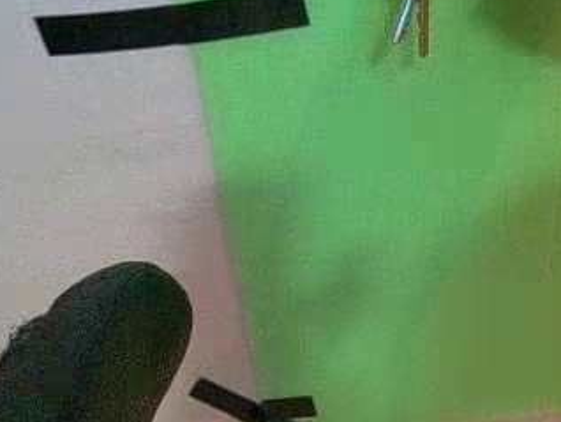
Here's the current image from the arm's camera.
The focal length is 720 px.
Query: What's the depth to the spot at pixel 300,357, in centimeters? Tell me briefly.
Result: In camera coordinates, the spot at pixel 300,357 has a depth of 39.1 cm.
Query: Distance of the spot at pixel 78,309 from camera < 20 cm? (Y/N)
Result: Y
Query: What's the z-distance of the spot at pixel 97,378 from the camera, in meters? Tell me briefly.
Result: From the viewpoint of this photo, the spot at pixel 97,378 is 0.075 m away.
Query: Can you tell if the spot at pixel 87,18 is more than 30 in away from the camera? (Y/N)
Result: N
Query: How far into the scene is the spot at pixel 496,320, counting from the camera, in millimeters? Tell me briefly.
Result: Along the camera's viewing axis, the spot at pixel 496,320 is 378 mm out.
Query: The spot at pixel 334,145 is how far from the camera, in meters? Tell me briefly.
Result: From the lens, the spot at pixel 334,145 is about 0.335 m away.
